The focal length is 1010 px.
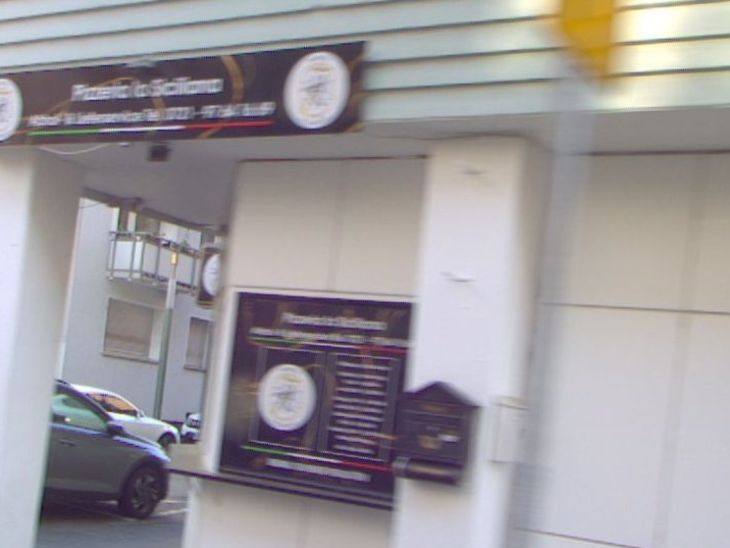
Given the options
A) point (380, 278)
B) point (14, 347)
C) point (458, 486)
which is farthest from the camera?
point (14, 347)

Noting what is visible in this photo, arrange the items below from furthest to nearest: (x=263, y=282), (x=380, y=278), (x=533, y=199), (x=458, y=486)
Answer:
1. (x=263, y=282)
2. (x=380, y=278)
3. (x=533, y=199)
4. (x=458, y=486)

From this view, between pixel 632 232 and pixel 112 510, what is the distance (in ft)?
29.3

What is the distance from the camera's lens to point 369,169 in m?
6.02

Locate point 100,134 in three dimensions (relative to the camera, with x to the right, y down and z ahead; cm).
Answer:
(-160, -80, 622)

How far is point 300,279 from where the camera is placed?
6131 mm

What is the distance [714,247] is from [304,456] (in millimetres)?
2537

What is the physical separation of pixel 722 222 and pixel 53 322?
440 centimetres

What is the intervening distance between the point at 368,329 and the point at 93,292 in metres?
19.2

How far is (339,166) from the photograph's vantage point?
615 centimetres

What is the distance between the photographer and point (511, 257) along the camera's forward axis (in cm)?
508

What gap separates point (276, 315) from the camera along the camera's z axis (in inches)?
242

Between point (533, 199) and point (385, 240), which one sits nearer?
point (533, 199)

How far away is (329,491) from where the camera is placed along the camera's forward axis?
5799 millimetres

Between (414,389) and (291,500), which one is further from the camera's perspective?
(291,500)

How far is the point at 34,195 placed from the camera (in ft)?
22.4

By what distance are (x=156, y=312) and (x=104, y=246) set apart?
2724 mm

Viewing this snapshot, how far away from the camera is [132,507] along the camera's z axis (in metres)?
11.4

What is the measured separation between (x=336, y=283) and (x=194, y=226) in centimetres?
350

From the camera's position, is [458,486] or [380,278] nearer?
[458,486]

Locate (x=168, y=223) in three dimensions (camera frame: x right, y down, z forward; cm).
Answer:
(-171, -40, 887)

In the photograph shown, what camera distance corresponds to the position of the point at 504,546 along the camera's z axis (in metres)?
5.19

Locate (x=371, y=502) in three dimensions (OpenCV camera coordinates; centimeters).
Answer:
(4, 125, 561)
